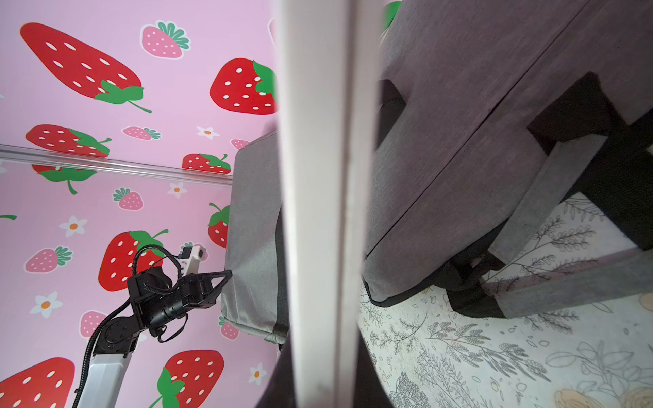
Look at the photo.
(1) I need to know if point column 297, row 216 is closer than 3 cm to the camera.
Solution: no
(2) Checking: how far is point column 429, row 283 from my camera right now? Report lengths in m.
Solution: 0.26 m from the camera.
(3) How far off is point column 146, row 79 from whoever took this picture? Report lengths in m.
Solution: The depth is 0.51 m.
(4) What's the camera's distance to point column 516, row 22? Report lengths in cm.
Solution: It's roughly 19 cm from the lens.
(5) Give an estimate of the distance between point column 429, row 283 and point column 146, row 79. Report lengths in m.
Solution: That's roughly 0.67 m.
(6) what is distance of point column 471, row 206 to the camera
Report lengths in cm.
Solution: The camera is 21 cm from point column 471, row 206.
